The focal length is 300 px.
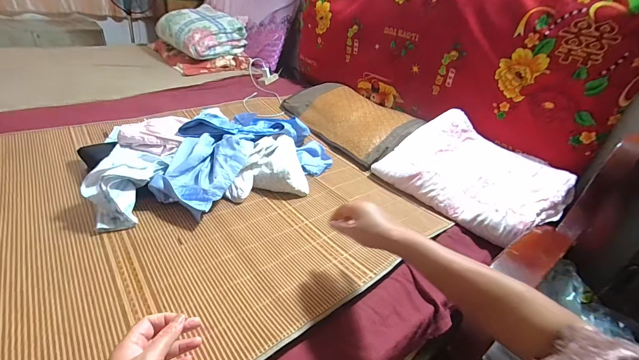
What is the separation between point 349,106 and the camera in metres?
1.204

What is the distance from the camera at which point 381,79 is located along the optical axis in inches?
50.34

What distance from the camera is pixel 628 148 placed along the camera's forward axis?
2.433 ft

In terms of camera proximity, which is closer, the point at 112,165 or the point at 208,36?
the point at 112,165

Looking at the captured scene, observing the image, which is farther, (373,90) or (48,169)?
(373,90)

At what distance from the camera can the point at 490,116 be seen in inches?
38.94

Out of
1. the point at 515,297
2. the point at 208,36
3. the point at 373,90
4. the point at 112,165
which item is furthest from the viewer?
the point at 208,36

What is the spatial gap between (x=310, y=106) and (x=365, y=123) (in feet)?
0.953

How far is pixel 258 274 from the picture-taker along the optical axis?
588 millimetres

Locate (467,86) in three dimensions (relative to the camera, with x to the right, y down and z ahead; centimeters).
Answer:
(49.6, -31.4, 101.2)

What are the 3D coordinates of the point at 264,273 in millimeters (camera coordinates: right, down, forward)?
(-108, 185, 591)

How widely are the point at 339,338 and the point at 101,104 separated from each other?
4.509 feet

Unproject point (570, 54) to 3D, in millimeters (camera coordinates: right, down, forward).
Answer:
(661, -330, 803)

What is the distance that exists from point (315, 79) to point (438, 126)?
844 mm

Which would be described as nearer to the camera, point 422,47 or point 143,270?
point 143,270

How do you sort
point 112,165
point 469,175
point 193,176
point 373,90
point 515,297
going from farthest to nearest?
1. point 373,90
2. point 469,175
3. point 193,176
4. point 112,165
5. point 515,297

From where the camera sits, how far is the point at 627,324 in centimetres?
72.8

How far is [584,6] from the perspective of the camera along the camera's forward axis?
0.764 m

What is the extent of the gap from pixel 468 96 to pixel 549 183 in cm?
36.8

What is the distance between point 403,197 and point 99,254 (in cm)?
74.1

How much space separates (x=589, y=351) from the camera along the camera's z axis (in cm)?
27.3

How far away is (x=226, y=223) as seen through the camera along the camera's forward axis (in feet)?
2.290

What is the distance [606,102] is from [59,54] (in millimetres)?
2456
